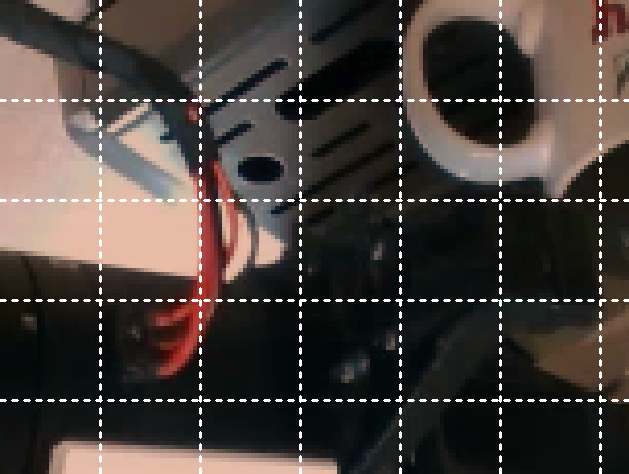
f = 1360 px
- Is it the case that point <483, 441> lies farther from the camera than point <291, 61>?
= No
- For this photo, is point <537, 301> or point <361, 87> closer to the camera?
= point <537, 301>
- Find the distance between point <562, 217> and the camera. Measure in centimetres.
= 21.1
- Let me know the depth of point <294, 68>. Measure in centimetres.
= 49.5
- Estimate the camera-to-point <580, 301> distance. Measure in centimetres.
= 20.5
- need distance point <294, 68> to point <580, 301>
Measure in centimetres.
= 30.1
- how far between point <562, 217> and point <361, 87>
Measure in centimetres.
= 29.7
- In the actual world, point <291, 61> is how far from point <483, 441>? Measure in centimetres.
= 25.4
